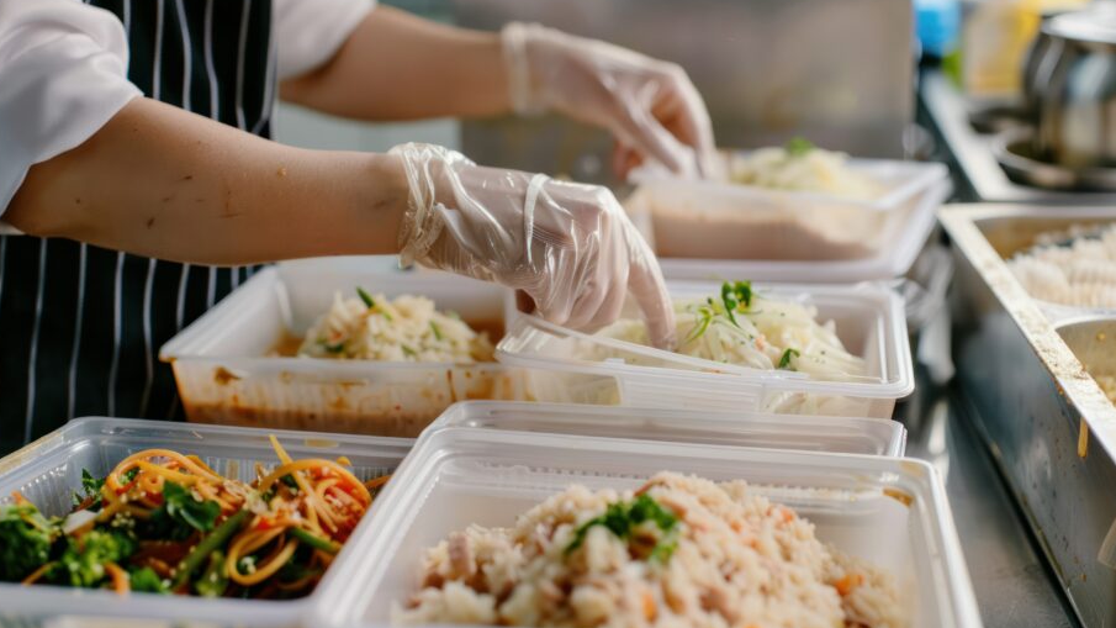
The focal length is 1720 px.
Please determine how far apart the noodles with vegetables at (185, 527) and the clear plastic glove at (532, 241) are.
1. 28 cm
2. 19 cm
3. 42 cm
2
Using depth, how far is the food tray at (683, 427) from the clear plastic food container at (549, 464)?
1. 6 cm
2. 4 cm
1
